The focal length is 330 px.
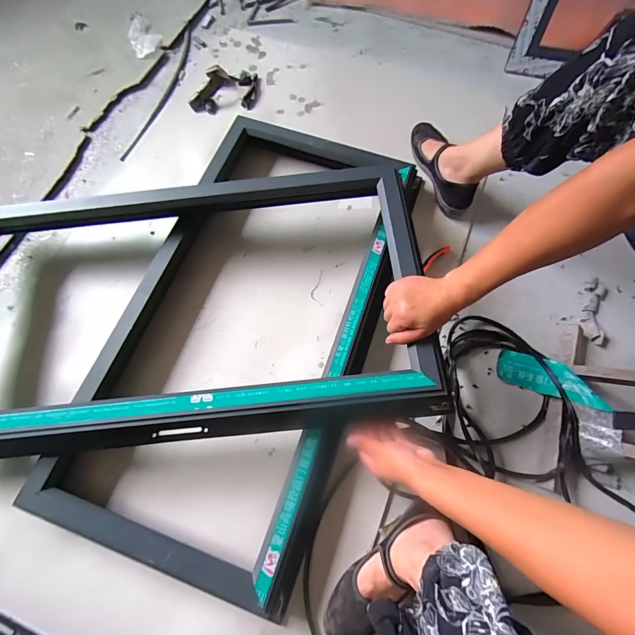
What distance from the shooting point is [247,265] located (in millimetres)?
728

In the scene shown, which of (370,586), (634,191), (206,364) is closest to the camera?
(634,191)

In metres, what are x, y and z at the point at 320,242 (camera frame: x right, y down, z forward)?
(0.006, -0.168, 0.748)

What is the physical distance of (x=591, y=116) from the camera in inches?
17.19

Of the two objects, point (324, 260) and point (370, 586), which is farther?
point (324, 260)

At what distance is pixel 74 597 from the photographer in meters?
0.497

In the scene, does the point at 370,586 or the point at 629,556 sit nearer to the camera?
the point at 629,556

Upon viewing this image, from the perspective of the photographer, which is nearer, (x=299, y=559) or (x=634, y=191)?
(x=634, y=191)

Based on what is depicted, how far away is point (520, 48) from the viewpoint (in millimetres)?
879

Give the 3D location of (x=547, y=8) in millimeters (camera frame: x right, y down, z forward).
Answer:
(570, -764, 825)

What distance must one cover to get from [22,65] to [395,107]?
104.0 centimetres

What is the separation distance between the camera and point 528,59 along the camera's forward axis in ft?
2.900

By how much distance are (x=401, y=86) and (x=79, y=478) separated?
116.3cm

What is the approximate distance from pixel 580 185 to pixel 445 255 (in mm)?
402

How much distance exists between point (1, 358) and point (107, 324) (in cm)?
19.3

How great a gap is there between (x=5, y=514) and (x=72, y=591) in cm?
19.0

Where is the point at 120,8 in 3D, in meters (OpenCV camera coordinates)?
(-0.643, -1.008, 1.087)

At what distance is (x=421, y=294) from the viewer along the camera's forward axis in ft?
1.599

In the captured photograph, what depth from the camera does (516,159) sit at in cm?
57.2

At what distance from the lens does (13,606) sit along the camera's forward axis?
1.722 feet

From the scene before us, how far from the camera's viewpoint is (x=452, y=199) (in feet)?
2.384

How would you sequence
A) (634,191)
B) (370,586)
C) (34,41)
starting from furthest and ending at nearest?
(34,41)
(370,586)
(634,191)

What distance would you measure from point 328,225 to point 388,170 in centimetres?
18.8
